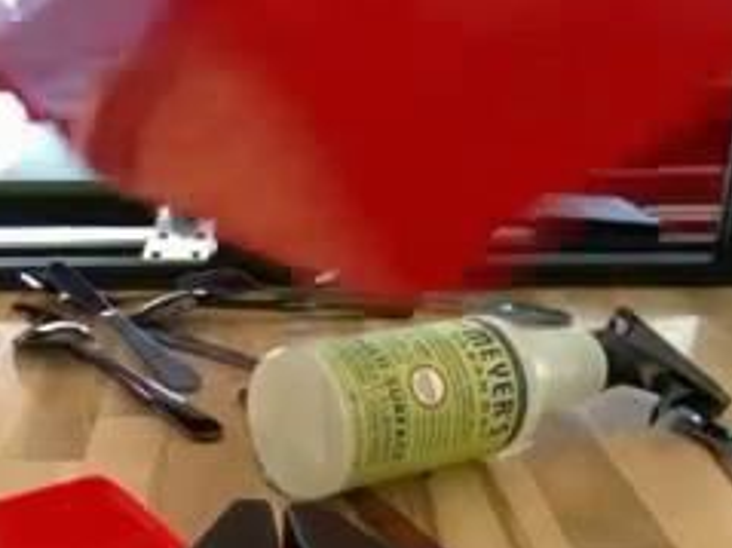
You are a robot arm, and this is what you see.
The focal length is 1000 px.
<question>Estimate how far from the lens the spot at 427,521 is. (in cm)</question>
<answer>Maybe 45.3 centimeters.</answer>
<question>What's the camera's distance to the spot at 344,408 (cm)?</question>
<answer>It's about 43.4 centimeters away.</answer>
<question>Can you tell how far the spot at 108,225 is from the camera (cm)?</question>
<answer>Estimated at 122.7 centimeters.</answer>
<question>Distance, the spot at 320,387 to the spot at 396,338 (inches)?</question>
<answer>2.2 inches or so.</answer>
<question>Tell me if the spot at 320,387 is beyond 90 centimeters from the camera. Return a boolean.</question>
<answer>False</answer>
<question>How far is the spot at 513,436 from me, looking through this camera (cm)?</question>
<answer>The spot at 513,436 sits about 49.5 centimeters away.</answer>
